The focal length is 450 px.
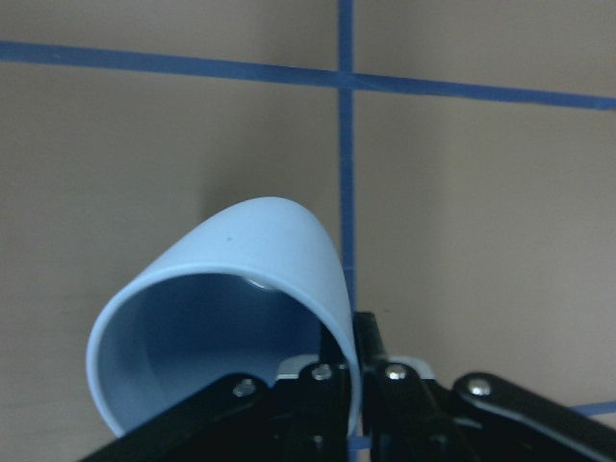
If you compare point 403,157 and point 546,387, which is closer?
point 403,157

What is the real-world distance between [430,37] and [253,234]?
22.5 centimetres

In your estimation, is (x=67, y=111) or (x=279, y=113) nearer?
(x=67, y=111)

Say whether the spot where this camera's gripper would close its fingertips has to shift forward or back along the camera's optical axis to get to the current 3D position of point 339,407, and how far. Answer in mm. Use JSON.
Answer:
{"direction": "back", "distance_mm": 60}

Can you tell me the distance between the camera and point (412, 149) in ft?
1.03

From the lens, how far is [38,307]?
242mm

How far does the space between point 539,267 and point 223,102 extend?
279 mm

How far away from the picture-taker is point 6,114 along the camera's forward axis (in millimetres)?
223

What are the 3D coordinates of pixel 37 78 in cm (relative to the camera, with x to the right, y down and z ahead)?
(-14.1, -7.6, 22.6)

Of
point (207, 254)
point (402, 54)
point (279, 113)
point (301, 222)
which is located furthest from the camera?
point (402, 54)

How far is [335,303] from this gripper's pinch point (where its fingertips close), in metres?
0.02

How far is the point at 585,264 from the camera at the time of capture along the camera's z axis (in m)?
0.38

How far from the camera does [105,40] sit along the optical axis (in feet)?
0.77

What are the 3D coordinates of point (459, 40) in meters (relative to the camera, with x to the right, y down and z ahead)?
(0.100, -0.131, 0.312)

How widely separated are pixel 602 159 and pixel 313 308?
13.80 inches

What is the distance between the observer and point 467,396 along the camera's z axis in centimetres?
10.4

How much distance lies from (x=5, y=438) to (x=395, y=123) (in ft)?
0.98

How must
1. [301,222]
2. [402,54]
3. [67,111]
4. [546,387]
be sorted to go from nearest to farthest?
[301,222]
[67,111]
[402,54]
[546,387]

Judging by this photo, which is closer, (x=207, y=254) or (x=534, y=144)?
(x=207, y=254)

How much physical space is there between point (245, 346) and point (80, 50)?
0.17 m

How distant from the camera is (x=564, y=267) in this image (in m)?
0.38

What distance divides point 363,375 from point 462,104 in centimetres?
25.3

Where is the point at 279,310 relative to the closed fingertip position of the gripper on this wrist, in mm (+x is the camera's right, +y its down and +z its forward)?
(-30, 3, 71)

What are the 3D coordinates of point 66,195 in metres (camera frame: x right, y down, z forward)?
(-0.133, -0.018, 0.239)

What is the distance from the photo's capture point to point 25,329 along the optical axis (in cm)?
24.1

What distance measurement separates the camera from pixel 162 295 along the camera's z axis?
177 millimetres

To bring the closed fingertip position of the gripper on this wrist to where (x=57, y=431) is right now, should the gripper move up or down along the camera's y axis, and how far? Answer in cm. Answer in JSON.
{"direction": "down", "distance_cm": 7.7}
